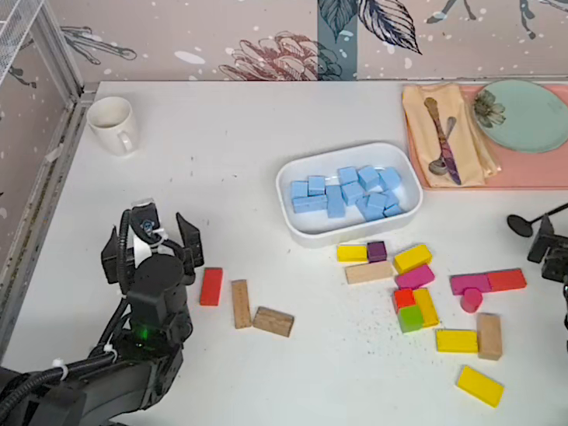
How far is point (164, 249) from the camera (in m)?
0.74
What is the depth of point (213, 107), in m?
1.19
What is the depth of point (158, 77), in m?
1.26
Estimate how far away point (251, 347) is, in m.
0.87
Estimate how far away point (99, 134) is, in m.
1.05
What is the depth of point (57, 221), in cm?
102.4
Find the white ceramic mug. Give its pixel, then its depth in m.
(109, 116), 1.075 m
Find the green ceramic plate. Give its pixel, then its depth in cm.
(524, 116), 115.0 cm
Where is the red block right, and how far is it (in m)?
(503, 279), 0.922 m
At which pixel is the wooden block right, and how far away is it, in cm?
(489, 325), 86.8 cm
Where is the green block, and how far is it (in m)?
(411, 316), 0.886 m
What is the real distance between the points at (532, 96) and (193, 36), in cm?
72.2
